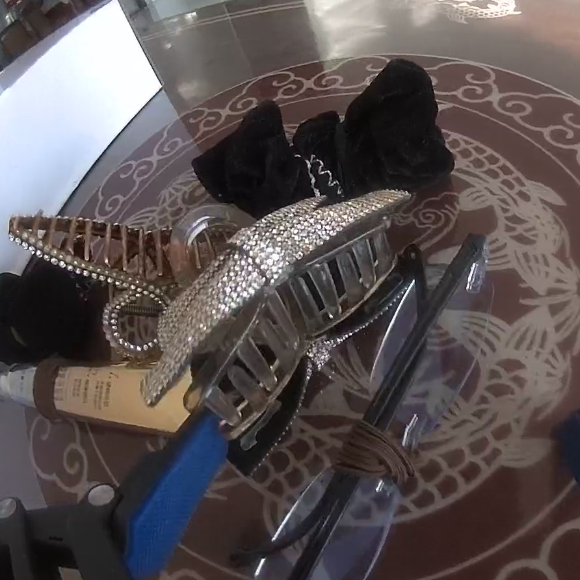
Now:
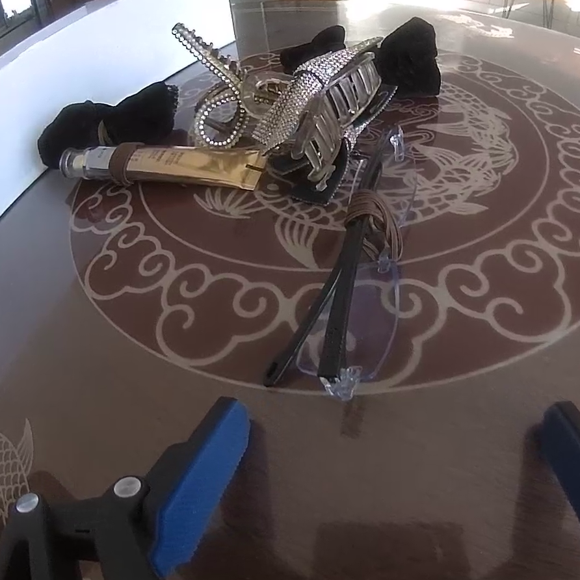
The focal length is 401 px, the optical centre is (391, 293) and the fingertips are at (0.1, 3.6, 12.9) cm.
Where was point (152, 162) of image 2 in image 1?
[78, 401]
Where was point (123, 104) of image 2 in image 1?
[23, 300]
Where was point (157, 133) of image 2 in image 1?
[76, 334]
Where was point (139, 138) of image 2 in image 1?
[57, 343]
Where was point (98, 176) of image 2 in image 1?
[31, 405]
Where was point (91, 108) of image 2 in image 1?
out of view
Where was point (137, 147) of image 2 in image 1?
[58, 367]
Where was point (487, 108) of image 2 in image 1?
[526, 186]
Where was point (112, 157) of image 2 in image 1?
[34, 385]
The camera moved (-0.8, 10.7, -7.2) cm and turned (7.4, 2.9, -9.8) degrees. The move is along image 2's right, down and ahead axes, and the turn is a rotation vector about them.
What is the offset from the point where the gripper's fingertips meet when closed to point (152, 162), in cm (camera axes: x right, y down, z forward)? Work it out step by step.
In image 1: (78, 401)
Lens distortion: too large to triangulate
Estimated depth ≈ 18.1 cm
Right of the camera ≈ -13.0 cm
Down from the camera ≈ -7.2 cm
From the fingertips = (right, down, depth) - fingertips = (-13.0, -7.2, 18.1) - (0.1, 3.6, 12.9) = (-13.1, -10.8, 5.2) cm
Would the fingertips close on that exact spot? no
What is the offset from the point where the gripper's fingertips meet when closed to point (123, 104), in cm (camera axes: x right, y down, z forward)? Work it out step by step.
In image 1: (23, 300)
Lens distortion: too large to triangulate
Estimated depth ≈ 19.5 cm
Right of the camera ≈ -17.4 cm
Down from the camera ≈ -12.3 cm
From the fingertips = (right, down, depth) - fingertips = (-17.4, -12.3, 19.5) - (0.1, 3.6, 12.9) = (-17.5, -15.9, 6.6) cm
Would the fingertips close on that exact spot? no
